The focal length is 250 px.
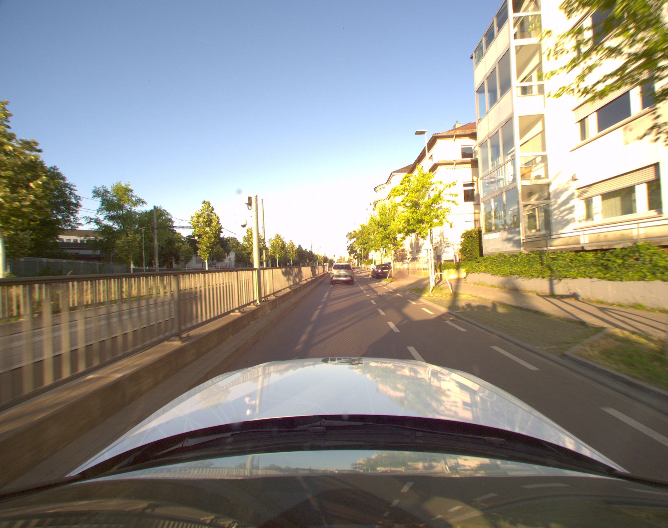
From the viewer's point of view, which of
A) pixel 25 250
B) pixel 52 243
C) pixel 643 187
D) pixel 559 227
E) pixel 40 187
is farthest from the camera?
pixel 52 243

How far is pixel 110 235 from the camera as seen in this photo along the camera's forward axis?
57479 millimetres

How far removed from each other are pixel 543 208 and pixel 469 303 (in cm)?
675

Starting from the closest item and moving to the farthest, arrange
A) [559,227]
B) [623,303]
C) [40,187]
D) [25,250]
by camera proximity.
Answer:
[623,303] → [40,187] → [559,227] → [25,250]

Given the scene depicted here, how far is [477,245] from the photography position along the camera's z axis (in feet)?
56.5

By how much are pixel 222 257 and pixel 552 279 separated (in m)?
49.2

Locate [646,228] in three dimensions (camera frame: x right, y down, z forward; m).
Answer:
(7.69, -0.84, 6.25)

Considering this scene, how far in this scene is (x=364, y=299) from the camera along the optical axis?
10.7 m

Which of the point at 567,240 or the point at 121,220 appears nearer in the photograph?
the point at 567,240

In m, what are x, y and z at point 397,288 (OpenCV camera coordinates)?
(3.50, 1.53, 14.84)

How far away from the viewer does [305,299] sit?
1091cm

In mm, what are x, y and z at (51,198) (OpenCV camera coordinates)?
(-8684, -1896, 7548)

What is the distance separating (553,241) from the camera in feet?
29.9

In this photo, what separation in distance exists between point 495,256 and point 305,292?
950 cm

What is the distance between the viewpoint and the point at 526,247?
10433 mm

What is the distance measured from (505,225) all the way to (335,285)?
441 inches

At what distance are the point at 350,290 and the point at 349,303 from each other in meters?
4.86

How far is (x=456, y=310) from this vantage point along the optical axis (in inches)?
301

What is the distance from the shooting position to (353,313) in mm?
7706

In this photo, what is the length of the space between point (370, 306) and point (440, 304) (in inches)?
97.6

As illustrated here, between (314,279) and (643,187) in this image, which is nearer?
(643,187)

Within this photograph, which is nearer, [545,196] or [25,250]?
[545,196]

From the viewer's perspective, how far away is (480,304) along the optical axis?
27.3 ft
